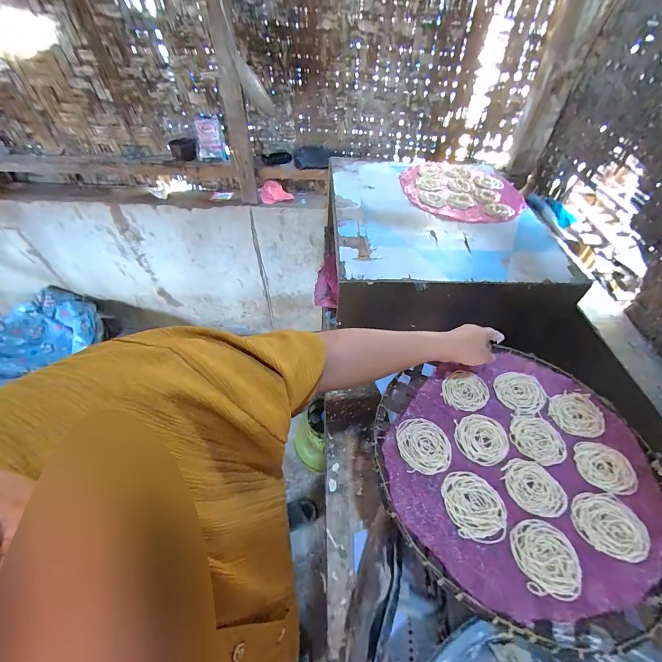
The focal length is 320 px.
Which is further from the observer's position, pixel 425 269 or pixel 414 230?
pixel 414 230

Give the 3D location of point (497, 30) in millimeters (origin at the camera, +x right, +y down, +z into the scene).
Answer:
(501, -907, 965)

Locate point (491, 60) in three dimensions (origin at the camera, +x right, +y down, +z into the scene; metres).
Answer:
(0.513, -0.866, 1.022)

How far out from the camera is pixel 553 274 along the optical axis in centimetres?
67.3

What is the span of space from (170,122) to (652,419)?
1504mm

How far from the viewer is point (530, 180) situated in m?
1.188

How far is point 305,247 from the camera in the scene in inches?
53.67

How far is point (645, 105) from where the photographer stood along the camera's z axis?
77.5cm

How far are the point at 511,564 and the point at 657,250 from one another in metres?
0.802

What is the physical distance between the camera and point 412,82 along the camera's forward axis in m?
1.079

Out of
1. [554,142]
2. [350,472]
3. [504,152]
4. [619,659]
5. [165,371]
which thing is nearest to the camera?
[165,371]

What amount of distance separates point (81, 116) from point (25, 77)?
0.155 metres

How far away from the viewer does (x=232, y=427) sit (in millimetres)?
253

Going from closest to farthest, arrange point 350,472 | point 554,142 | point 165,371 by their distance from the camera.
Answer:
1. point 165,371
2. point 350,472
3. point 554,142

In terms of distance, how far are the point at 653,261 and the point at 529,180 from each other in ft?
1.926

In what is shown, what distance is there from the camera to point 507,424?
1.572 feet

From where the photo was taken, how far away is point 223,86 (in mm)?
1022

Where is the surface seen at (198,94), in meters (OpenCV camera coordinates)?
(-0.448, -0.799, 1.078)

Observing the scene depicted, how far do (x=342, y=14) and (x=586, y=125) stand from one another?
79.6 centimetres

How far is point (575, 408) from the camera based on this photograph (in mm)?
496

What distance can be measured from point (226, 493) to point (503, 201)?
37.85 inches

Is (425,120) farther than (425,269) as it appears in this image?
Yes

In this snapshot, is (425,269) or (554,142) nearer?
(425,269)
